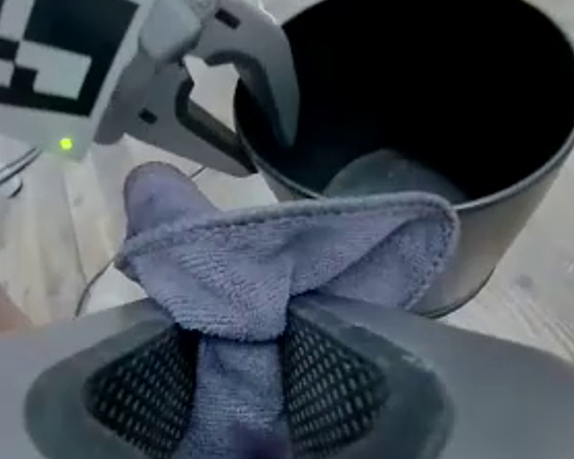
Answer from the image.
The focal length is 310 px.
What's the depth to the spot at pixel column 244, row 398?
10.5 centimetres from the camera.
i need the depth for the blue-grey cloth near column 279, row 245
It's roughly 9.5 centimetres from the lens.
Depth to the spot at pixel column 126, row 338, please.
The depth is 7.3 centimetres.
Estimate the distance from the camera to the spot at pixel column 259, row 106.
Maybe 19.9 centimetres.
